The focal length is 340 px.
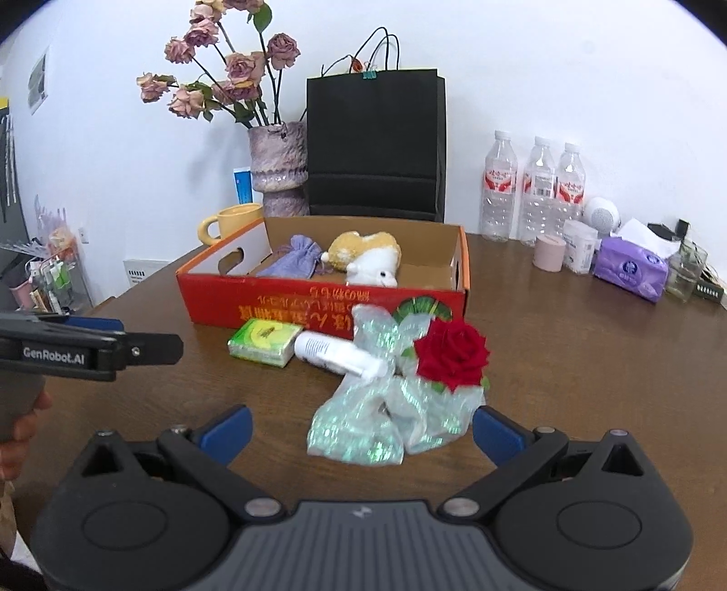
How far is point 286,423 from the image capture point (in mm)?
260

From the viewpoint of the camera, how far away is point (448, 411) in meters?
0.23

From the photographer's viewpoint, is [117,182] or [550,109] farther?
[117,182]

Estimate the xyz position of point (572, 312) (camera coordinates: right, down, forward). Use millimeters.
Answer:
(281, -22, 393)

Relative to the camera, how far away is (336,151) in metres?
0.56

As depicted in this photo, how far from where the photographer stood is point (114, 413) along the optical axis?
0.853 ft

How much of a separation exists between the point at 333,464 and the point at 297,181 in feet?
1.96

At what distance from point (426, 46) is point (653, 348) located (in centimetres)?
66.4

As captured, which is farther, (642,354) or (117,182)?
(117,182)

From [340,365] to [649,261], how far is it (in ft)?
1.70

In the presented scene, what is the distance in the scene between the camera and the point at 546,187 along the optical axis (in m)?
0.53

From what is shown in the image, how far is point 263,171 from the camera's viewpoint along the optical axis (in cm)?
62.4

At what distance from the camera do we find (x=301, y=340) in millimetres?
311

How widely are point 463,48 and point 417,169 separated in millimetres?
301

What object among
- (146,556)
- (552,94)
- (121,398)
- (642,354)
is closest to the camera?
(146,556)

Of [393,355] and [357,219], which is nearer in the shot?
[393,355]

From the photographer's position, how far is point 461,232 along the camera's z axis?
0.44 metres

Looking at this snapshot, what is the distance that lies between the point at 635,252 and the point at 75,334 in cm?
67.1

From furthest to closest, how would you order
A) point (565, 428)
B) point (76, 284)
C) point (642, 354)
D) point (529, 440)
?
point (76, 284) > point (642, 354) > point (565, 428) > point (529, 440)

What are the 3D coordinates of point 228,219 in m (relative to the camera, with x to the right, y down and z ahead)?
(-0.253, -0.204, 0.575)

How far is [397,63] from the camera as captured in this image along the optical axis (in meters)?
0.53

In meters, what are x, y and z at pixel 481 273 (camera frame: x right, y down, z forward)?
(0.181, -0.084, 0.493)

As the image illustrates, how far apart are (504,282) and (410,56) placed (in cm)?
49.7
